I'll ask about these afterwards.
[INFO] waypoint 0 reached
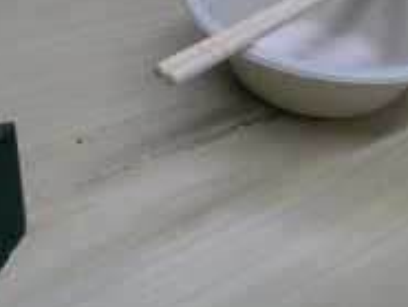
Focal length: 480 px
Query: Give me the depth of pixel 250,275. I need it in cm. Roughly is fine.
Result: It's about 16 cm away.
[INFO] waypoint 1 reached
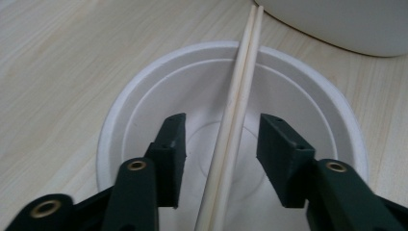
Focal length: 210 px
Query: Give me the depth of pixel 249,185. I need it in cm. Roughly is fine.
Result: About 14 cm from the camera.
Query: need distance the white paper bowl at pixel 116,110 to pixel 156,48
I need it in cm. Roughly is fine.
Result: ~10 cm
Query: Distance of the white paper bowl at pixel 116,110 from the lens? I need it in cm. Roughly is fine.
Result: Around 12 cm.
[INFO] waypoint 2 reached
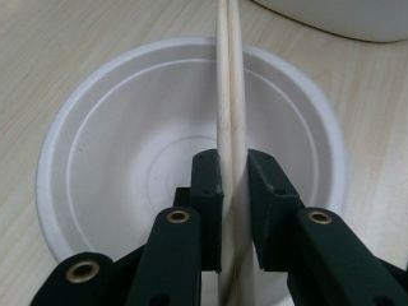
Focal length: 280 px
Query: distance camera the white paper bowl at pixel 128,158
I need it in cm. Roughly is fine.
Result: Maybe 16 cm.
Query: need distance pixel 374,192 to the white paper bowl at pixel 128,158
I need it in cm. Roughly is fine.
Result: Close to 14 cm.
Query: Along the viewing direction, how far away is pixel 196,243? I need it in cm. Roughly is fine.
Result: Maybe 6 cm.
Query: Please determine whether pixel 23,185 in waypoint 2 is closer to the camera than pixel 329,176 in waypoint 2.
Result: nope
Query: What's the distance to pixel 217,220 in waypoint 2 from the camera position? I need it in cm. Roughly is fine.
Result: Close to 7 cm.
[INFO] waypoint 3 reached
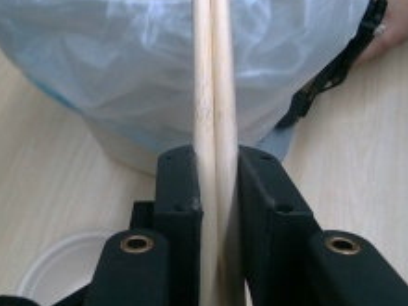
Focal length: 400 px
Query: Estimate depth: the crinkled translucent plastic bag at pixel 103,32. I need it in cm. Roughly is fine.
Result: Looks like 21 cm.
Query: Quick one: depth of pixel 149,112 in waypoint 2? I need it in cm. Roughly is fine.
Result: Around 16 cm.
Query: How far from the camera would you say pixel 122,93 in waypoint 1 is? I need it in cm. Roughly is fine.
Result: It's about 12 cm away.
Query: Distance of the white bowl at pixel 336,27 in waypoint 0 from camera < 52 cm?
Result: yep
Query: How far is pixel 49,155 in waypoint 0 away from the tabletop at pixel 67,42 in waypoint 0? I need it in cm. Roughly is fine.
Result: Roughly 9 cm.
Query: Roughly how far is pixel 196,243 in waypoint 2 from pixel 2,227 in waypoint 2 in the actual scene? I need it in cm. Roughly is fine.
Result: Approximately 15 cm.
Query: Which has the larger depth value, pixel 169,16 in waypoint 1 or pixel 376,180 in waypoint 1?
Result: I think pixel 169,16 in waypoint 1.
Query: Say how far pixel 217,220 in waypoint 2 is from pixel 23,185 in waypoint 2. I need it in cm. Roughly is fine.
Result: It's about 15 cm.
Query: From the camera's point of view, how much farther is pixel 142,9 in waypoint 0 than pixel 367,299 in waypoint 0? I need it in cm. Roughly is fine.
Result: by 13 cm
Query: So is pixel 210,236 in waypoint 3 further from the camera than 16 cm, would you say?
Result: nope
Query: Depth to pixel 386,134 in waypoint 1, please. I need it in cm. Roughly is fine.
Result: Roughly 15 cm from the viewpoint.
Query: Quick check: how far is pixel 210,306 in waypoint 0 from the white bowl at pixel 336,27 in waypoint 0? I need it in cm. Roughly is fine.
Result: I get 18 cm.
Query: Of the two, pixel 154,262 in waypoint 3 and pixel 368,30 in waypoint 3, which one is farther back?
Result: Pixel 368,30 in waypoint 3 sits farther back.
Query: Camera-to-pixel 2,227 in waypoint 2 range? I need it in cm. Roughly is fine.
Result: About 16 cm from the camera.
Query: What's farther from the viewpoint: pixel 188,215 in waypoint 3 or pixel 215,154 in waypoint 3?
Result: The more distant is pixel 215,154 in waypoint 3.
